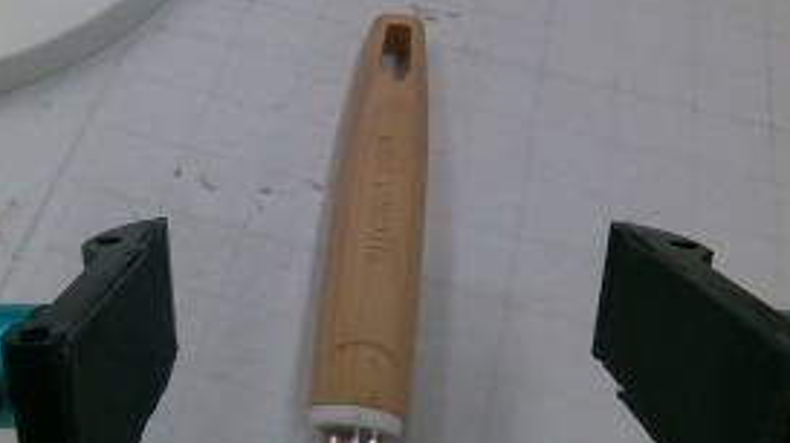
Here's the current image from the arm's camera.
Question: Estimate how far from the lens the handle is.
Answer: around 14.6 cm

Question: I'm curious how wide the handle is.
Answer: around 2.2 cm

